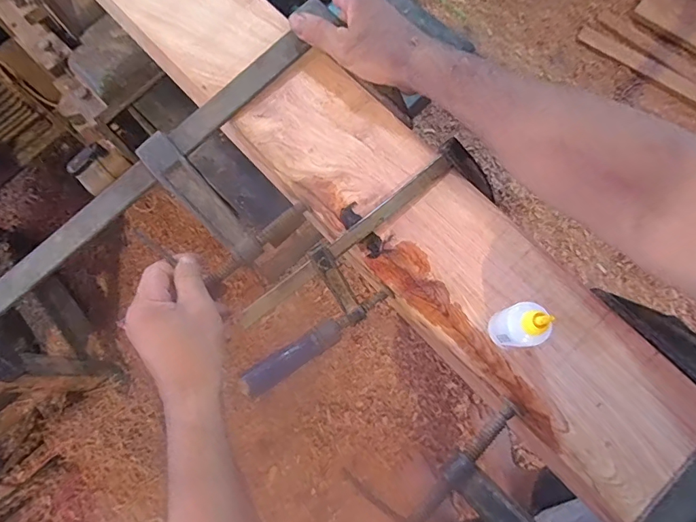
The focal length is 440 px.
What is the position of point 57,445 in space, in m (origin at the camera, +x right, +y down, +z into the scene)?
(-0.827, 0.525, 1.228)

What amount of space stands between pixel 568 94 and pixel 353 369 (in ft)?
3.774

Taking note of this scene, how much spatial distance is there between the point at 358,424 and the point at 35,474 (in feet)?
3.201

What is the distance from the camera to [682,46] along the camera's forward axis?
5.405 feet

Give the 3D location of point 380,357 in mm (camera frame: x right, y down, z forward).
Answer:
(102, 304, 1377)

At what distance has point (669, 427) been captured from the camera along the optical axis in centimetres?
35.1

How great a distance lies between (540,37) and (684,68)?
1.710 feet

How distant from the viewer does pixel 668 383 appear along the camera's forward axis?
1.182ft

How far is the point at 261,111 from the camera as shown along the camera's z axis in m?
0.437

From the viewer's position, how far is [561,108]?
1.087 feet

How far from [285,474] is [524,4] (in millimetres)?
1873

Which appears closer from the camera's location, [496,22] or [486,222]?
[486,222]

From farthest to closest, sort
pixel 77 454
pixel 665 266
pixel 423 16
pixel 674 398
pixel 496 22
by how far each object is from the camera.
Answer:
1. pixel 496 22
2. pixel 77 454
3. pixel 423 16
4. pixel 674 398
5. pixel 665 266

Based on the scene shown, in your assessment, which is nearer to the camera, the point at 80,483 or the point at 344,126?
the point at 344,126

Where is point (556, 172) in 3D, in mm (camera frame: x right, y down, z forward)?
(161, -69, 343)

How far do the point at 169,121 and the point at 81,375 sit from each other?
2.542 feet

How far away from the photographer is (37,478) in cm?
128.7

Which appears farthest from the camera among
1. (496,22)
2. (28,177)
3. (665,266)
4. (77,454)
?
(496,22)

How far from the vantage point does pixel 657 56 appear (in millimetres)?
1643

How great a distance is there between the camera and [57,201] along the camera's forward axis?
1.507m

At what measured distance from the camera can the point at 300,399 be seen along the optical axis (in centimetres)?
133.9

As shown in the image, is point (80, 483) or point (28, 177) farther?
point (28, 177)

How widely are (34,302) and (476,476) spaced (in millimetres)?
1315
